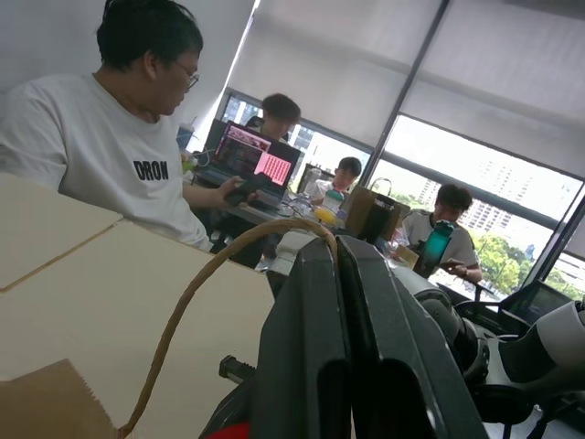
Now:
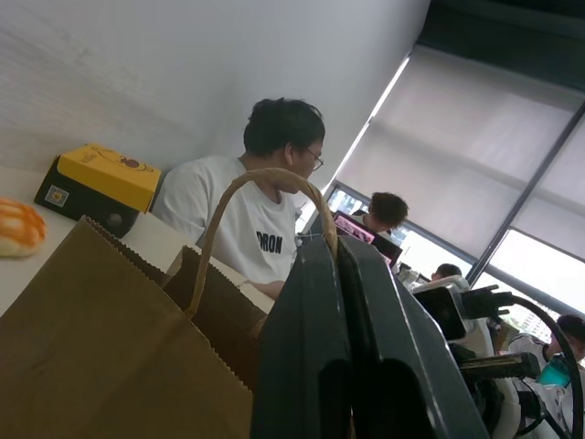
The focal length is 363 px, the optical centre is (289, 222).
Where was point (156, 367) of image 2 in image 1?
out of view
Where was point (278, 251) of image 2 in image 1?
[166, 177]
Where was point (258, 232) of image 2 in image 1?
[135, 162]
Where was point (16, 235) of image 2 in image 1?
out of view
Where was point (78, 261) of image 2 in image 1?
out of view
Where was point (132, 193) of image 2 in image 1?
out of view
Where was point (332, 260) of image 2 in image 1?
on the gripper
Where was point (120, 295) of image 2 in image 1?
out of view
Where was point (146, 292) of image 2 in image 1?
out of view
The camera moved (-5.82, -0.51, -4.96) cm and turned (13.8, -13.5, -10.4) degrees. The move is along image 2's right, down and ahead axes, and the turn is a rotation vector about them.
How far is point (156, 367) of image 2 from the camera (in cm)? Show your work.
Match in image 1: out of view, so can't triangulate
Depth by eye ≈ 15.0 cm
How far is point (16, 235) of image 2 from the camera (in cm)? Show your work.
Match in image 1: out of view, so can't triangulate
Depth by eye ≈ 41.1 cm
